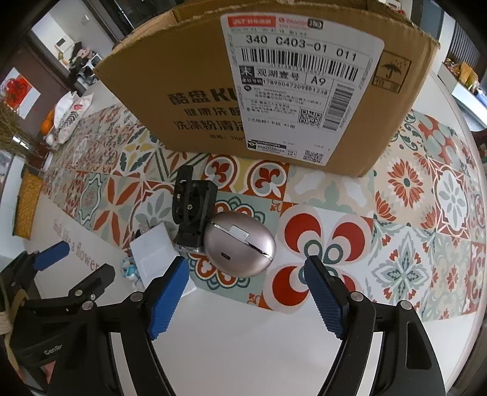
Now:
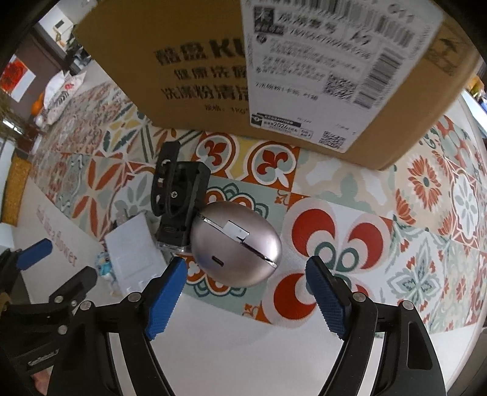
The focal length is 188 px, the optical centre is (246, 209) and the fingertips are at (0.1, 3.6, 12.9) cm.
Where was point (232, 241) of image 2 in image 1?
[236, 240]
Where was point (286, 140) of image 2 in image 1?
[277, 159]
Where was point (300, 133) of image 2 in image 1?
[287, 153]
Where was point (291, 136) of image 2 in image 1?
[280, 156]
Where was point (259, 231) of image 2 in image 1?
[258, 233]
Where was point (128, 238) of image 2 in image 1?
[151, 244]
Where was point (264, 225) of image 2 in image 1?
[262, 228]
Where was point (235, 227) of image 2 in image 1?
[238, 229]
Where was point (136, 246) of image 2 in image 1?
[158, 250]
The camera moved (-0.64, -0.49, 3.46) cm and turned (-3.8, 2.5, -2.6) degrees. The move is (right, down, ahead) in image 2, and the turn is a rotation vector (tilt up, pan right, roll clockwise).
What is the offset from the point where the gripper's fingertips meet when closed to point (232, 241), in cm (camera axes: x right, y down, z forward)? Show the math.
Same point in image 1: (236, 240)
Lens distortion: small
Without the rotation = (236, 240) rotated by (3.8, -2.5, 2.6) degrees = (227, 227)
Shift in y = 227 - 241 = -14 px
Pixels from centre = 227 - 209 = 18 px
Depth = (focal length × move down - pixels from centre × move ahead) / shift = (188 × (-0.49) - 18 × 3.46) / (-14) = (-92.12 - 62.28) / (-14) = -154.4 / (-14) = 11.0 cm
Right of the camera = (x - centre x) × depth / focal length = (232 - 246) × 11.0 / 188 = -0.8 cm
Down from the camera = (y - centre y) × depth / focal length = (241 - 209) × 11.0 / 188 = 1.9 cm
From the fingertips = (right, down, depth) - fingertips = (-0.8, 1.9, 11.0) - (0.1, 3.6, 12.9) = (-0.9, -1.7, -1.9) cm
Would closing now pinch that exact spot? no
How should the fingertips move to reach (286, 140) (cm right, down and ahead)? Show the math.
Same point in image 1: (277, 159)
Lens distortion: too large to triangulate
Estimated depth ≈ 13.8 cm
Right of the camera ≈ 3.1 cm
Down from the camera ≈ -5.4 cm
From the fingertips = (right, down, depth) - fingertips = (3.1, -5.4, 13.8) - (0.1, 3.6, 12.9) = (3.0, -9.0, 0.9) cm
Would closing now pinch that exact spot? no
